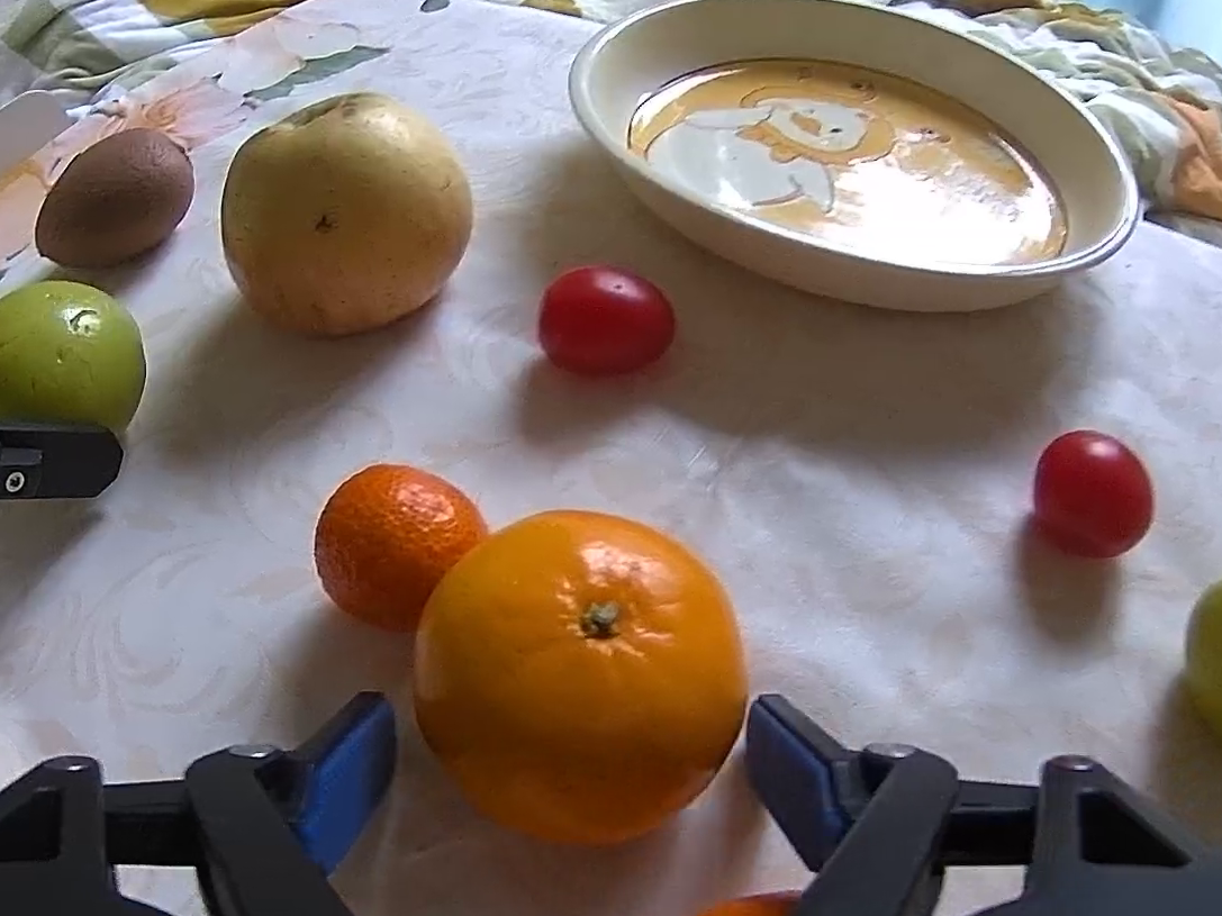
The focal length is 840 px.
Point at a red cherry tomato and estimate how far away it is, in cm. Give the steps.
Location: (606, 319)
Endpoints: (539, 320), (675, 320)
Apparent span = 675 - 539 = 136 px
Actual span ~ 3.4 cm
Distance from the camera = focal length * actual span / apparent span = 840 * 3.4 / 136 = 21.0 cm
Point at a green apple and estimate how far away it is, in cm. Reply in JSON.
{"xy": [56, 350], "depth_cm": 17.5}
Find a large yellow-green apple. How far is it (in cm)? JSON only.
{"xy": [350, 198], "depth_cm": 19.0}
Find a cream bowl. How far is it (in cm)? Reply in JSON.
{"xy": [662, 45], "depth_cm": 28.3}
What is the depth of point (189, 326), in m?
0.236
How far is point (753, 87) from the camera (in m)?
0.290
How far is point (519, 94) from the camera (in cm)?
30.5
